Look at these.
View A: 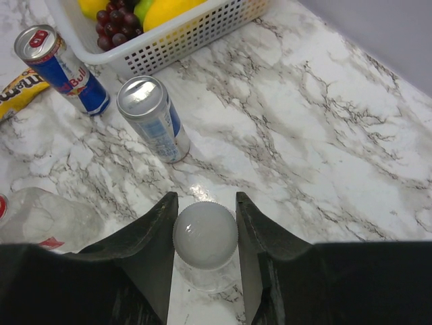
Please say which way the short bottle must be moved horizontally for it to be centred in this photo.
right
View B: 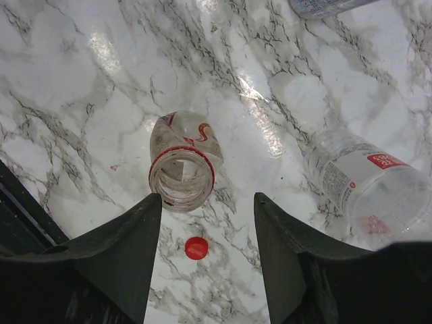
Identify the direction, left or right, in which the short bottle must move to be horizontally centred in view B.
left
